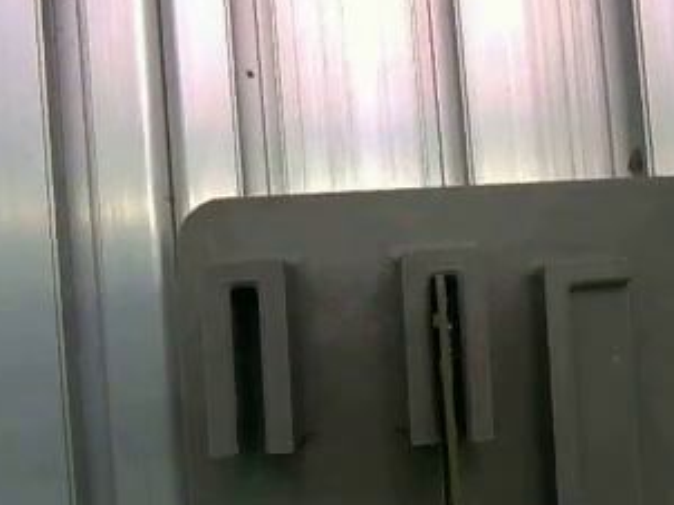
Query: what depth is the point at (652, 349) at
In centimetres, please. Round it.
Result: 18 centimetres
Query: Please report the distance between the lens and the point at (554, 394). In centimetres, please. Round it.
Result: 17 centimetres
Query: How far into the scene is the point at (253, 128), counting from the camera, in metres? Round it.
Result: 0.20 metres
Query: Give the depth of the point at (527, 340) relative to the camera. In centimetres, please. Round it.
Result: 18 centimetres
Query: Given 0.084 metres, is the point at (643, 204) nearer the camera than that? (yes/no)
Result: no
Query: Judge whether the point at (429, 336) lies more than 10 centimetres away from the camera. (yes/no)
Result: yes
